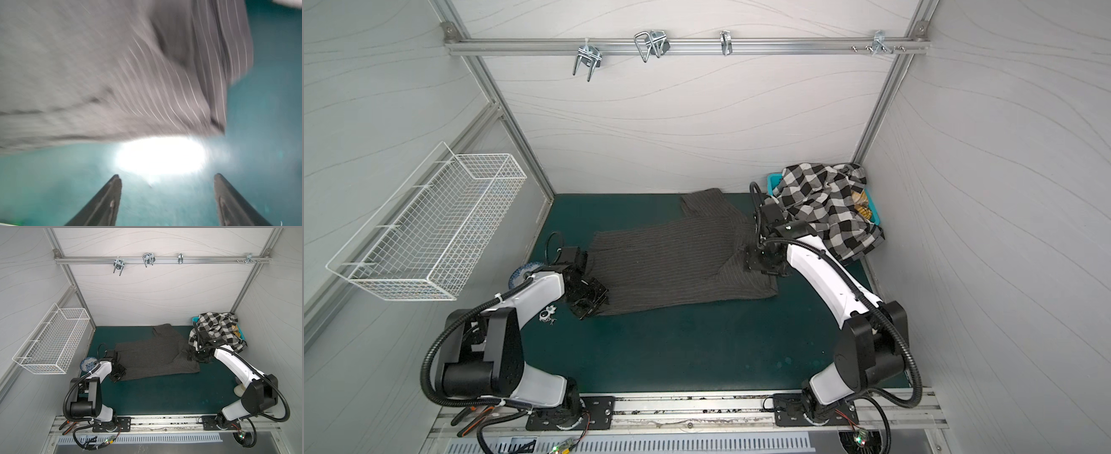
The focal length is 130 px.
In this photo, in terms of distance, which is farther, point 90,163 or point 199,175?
point 90,163

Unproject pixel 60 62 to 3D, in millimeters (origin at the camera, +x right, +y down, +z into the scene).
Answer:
(-175, -94, 263)

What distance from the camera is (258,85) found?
18.2 centimetres

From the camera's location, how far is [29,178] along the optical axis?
358 mm

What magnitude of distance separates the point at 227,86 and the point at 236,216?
173 mm

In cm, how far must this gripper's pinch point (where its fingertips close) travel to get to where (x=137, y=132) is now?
15.8

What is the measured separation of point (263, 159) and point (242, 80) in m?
0.131

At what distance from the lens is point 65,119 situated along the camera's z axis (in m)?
0.286

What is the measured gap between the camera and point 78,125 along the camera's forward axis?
279 mm

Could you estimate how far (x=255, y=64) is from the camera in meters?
0.178

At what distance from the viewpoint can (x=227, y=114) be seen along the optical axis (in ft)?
0.661

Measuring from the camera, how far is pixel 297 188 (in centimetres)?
19.4

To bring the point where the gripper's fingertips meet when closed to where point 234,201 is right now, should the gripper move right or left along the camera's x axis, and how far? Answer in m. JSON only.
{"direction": "right", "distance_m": 0.037}

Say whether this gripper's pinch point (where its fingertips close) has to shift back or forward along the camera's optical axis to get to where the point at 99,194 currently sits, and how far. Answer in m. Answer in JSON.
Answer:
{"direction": "back", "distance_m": 0.018}

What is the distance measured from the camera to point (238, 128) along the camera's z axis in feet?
0.661

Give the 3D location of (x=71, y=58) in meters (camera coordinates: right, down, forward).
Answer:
(-0.150, -0.099, 0.255)

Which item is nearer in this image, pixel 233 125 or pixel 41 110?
pixel 233 125

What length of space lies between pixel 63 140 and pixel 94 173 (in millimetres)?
98

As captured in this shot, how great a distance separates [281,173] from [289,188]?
1.13 inches

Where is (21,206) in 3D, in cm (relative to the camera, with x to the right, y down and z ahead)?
(-35.3, 24.0, 38.8)

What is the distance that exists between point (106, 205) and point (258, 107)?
23.3cm

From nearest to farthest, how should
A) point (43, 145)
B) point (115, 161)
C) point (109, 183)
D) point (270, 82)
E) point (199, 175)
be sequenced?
point (109, 183)
point (270, 82)
point (199, 175)
point (115, 161)
point (43, 145)

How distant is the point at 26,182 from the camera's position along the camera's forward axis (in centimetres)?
36.3

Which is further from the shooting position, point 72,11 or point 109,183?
point 72,11

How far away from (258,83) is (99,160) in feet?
1.073

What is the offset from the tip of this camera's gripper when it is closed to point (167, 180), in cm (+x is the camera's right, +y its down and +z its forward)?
(2.6, 7.7, 15.9)

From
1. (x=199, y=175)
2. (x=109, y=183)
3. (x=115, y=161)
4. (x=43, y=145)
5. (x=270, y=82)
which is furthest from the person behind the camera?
(x=43, y=145)
